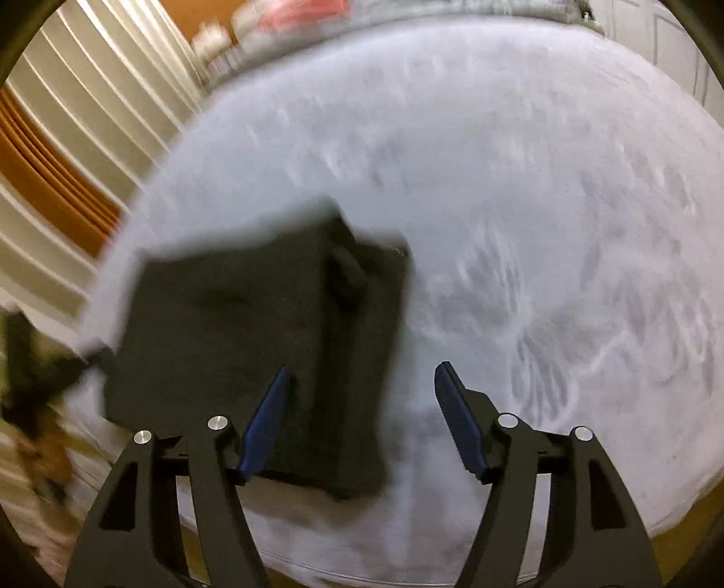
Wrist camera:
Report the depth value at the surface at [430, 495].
115 millimetres

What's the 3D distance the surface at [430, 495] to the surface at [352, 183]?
243 millimetres

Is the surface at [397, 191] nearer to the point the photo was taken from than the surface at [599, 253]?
No

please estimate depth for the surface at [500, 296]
153 millimetres

